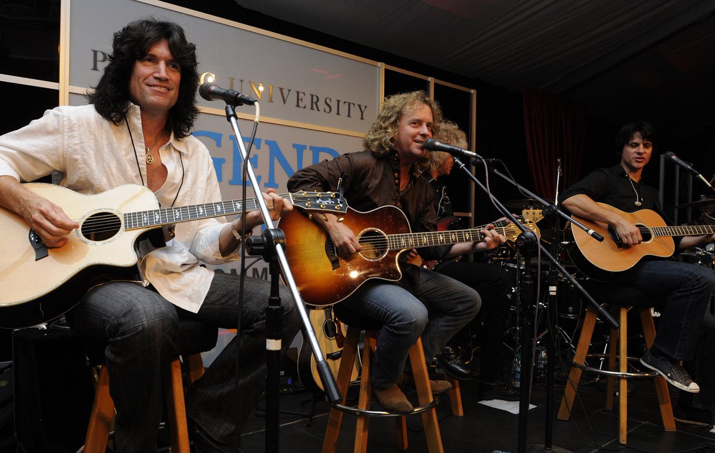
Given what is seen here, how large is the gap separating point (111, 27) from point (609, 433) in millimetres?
4106

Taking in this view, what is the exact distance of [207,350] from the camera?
203 centimetres

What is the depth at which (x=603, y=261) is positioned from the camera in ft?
9.81

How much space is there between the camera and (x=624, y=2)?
4.73 metres

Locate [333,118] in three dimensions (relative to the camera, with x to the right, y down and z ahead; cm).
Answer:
(-21, -97, 446)

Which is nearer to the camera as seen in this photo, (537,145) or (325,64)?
(325,64)

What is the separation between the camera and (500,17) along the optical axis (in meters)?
4.95

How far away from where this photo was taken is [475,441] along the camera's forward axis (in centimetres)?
277

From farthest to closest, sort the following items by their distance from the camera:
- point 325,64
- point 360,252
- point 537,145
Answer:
point 537,145, point 325,64, point 360,252

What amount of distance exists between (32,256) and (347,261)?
124cm

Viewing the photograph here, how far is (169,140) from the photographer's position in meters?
2.22

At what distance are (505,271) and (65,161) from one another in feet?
9.78

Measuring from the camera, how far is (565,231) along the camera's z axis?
124 inches

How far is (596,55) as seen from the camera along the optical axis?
238 inches

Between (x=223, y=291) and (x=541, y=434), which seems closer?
(x=223, y=291)

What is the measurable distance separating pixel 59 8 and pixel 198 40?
0.99 meters

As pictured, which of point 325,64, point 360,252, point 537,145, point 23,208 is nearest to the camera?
point 23,208

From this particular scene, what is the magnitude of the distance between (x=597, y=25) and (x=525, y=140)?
7.71 feet

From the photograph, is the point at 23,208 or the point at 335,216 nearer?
the point at 23,208

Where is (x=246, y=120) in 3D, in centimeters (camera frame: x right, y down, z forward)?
(-89, -86, 399)

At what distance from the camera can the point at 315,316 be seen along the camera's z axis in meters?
3.40

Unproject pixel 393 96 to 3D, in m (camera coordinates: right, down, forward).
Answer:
(0.22, -0.79, 3.02)

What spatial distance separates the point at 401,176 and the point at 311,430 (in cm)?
157
